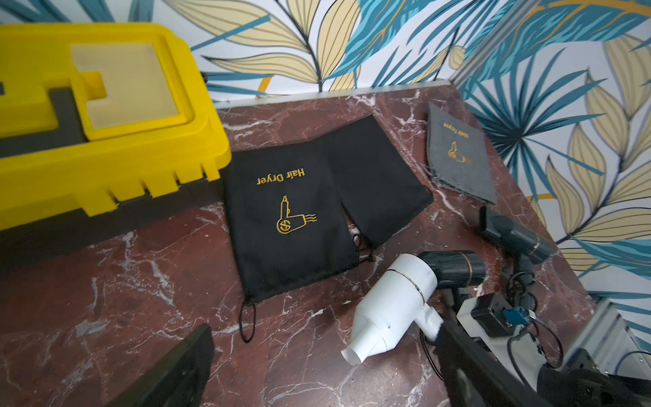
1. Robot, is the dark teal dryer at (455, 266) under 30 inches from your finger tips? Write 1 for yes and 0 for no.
1
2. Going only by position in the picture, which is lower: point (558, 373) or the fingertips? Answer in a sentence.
Point (558, 373) is lower in the picture.
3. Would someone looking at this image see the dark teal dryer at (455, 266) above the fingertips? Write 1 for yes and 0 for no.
1.
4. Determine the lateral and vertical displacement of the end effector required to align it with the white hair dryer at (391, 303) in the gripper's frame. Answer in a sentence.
You'd move 3.5 inches right and 6.3 inches down.
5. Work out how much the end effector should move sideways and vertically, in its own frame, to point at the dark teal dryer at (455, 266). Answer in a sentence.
Move 9.3 inches right and 7.7 inches down.
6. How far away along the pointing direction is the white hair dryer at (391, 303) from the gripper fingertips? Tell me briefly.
6.0 inches ahead.
